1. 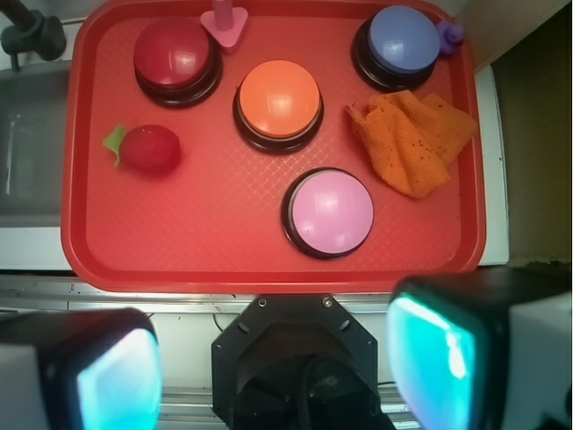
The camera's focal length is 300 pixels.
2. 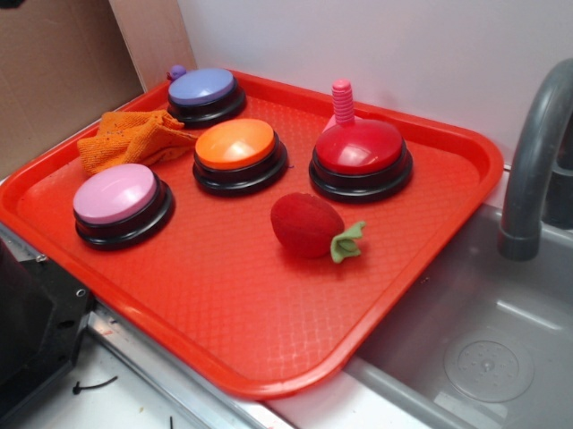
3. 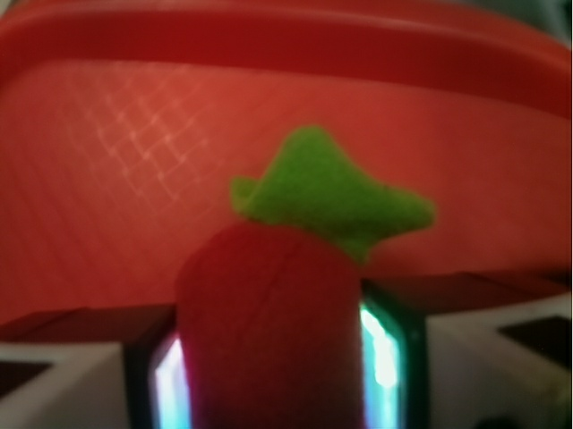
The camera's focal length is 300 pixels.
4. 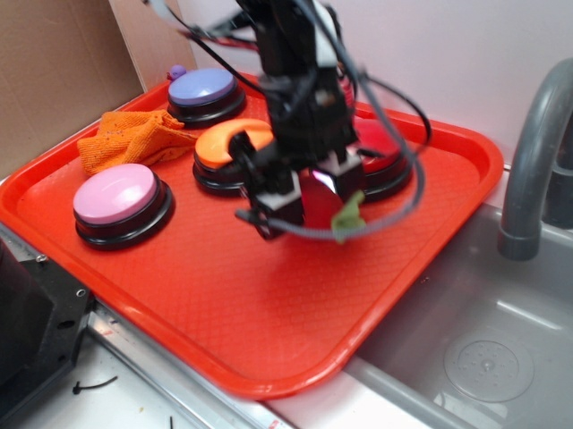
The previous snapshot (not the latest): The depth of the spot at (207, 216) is 86 millimeters.
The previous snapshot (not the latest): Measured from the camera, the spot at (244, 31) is 80 millimeters away.
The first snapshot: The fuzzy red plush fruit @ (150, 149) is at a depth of 244 millimeters.
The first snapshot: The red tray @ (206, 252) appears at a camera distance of 279 millimeters.
